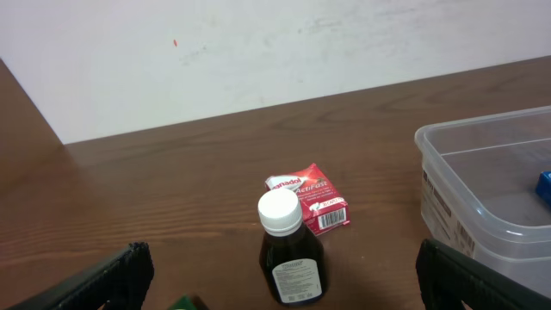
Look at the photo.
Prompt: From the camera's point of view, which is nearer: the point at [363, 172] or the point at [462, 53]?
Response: The point at [363, 172] is the nearer one.

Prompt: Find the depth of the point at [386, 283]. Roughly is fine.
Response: The camera is 245 mm from the point at [386, 283].

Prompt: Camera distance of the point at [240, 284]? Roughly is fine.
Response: About 272 mm from the camera.

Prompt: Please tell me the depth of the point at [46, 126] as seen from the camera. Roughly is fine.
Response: The point at [46, 126] sits about 646 mm away.

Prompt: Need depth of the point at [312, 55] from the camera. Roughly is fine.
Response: Depth: 555 mm.

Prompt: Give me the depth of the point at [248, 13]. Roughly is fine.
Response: Close to 513 mm.

